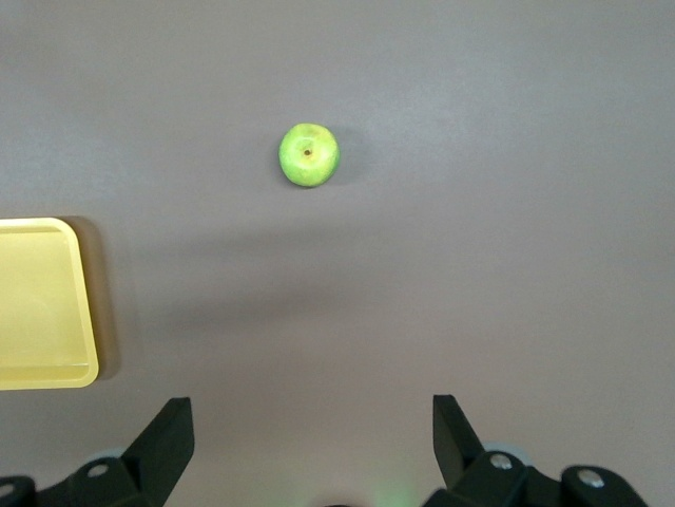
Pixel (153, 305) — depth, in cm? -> 62.9 centimeters
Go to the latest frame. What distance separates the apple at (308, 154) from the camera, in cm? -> 51.5 centimeters
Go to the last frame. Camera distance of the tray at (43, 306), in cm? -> 62.8 centimeters
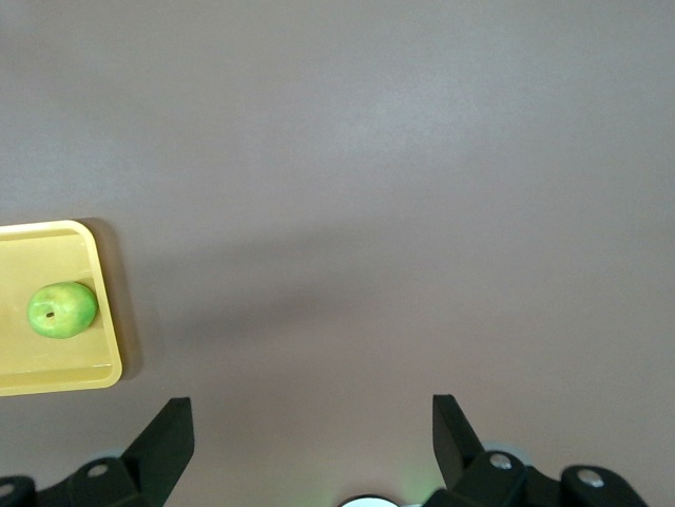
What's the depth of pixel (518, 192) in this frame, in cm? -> 58.0 centimeters
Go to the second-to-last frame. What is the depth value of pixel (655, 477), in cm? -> 67.0 centimeters
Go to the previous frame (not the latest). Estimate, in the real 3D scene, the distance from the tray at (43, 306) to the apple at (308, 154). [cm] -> 48.2 centimeters
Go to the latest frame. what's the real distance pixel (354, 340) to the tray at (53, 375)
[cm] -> 48.9 centimeters
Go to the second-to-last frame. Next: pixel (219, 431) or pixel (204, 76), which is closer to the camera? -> pixel (204, 76)
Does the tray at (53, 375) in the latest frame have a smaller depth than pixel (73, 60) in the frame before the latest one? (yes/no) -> no
